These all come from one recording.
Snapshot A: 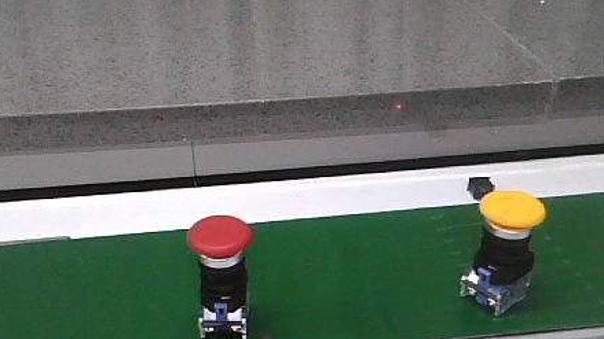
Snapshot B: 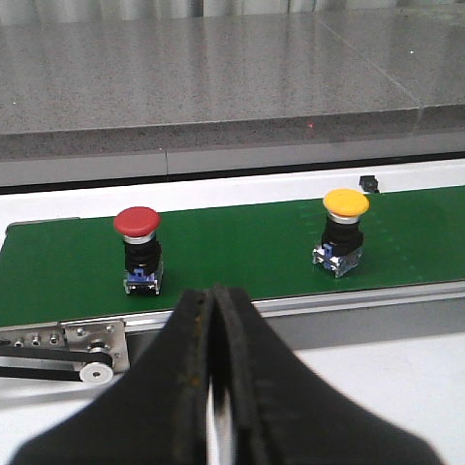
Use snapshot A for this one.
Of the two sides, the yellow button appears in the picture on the right.
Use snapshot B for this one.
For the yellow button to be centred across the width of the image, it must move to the left.
